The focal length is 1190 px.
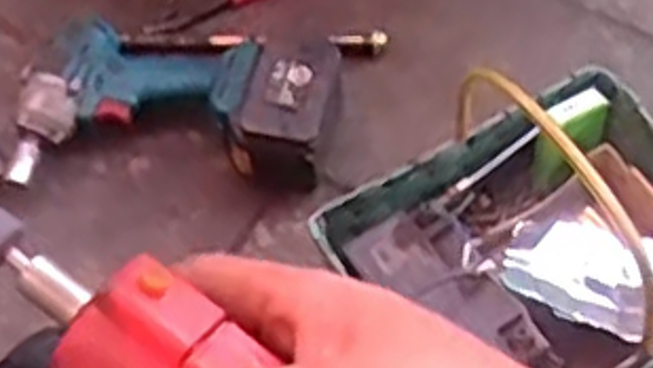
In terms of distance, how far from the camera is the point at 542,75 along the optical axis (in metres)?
1.089

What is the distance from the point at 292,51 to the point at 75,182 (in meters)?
0.220

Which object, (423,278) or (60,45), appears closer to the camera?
(423,278)

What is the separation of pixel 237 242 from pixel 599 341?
1.078 ft

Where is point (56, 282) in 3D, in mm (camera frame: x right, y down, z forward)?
(-79, 29, 354)

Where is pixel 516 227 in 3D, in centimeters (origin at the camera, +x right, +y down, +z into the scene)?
(15.3, 3.5, 94.9)

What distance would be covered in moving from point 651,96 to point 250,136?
383mm

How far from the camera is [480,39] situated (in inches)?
44.01

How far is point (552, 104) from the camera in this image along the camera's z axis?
95.5cm

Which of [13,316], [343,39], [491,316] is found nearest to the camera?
[491,316]

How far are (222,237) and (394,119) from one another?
7.52 inches

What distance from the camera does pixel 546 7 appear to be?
45.43 inches

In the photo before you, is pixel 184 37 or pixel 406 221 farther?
pixel 184 37

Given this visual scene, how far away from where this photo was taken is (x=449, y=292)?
0.827m

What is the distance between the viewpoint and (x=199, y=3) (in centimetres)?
114.0

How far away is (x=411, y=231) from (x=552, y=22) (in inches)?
14.79

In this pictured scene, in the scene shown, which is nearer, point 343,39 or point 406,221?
point 406,221

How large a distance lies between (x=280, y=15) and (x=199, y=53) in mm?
106

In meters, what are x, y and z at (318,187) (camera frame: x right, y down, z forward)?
(-0.007, 0.003, 1.026)

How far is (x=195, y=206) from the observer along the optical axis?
1.017 metres

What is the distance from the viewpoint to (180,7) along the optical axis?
1134 mm

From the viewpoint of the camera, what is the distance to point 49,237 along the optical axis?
1.013m

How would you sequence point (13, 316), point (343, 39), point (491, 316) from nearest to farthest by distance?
point (491, 316)
point (13, 316)
point (343, 39)
